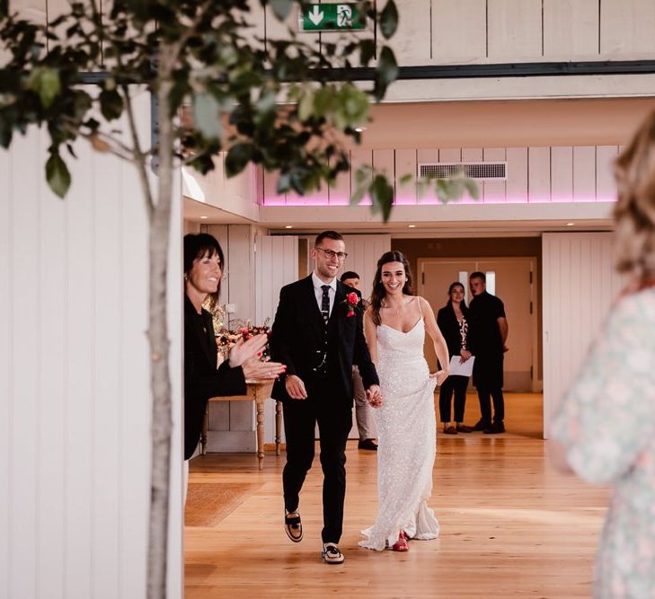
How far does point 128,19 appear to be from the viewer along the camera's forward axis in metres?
1.87

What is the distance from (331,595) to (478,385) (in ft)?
21.2

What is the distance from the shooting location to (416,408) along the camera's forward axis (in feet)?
18.1

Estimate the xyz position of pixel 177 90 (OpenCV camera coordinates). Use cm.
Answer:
(-25, -35, 154)

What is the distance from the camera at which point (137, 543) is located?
3.61 metres

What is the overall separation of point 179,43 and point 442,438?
8.77m

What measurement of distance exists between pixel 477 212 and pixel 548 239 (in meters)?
1.10

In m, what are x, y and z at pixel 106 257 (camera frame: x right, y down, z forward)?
(-0.87, -0.17, 3.63)

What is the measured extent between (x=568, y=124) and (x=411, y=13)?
140cm

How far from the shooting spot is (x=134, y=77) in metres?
1.96

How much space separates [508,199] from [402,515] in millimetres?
5376

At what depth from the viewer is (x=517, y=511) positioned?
20.8 feet

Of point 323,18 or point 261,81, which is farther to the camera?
point 323,18

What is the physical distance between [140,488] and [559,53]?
2353 mm

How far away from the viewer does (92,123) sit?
2.00 m

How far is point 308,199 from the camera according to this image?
32.2 feet

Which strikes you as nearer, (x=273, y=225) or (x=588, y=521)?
(x=588, y=521)

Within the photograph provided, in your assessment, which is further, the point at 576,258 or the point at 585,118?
the point at 576,258

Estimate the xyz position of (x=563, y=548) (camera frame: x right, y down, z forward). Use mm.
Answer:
(1349, 1421, 5297)

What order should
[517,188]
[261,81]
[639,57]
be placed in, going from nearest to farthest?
1. [261,81]
2. [639,57]
3. [517,188]

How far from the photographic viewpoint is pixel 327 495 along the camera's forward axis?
501 cm

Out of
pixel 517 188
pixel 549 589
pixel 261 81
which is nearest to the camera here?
pixel 261 81

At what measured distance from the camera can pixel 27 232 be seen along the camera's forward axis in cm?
365
